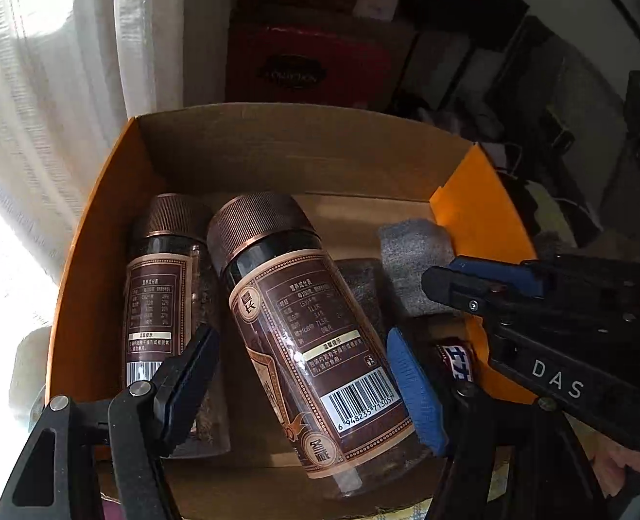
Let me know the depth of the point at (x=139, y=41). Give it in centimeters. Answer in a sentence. The point at (x=139, y=41) lies at roughly 13.7 cm from the camera.
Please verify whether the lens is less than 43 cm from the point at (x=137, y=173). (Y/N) Y
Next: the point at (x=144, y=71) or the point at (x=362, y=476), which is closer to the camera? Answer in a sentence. Comparing how far the point at (x=144, y=71) and the point at (x=362, y=476) are from the camera, the nearer is the point at (x=362, y=476).
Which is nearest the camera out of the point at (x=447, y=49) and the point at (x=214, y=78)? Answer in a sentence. Looking at the point at (x=447, y=49) and the point at (x=214, y=78), the camera sits closer to the point at (x=214, y=78).
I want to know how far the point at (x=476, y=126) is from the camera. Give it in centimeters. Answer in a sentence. The distance from the camera to the point at (x=476, y=126) comes out to 85.4 cm.
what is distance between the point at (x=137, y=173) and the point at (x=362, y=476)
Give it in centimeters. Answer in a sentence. The distance of the point at (x=137, y=173) from the point at (x=362, y=476) is about 23.9 cm.
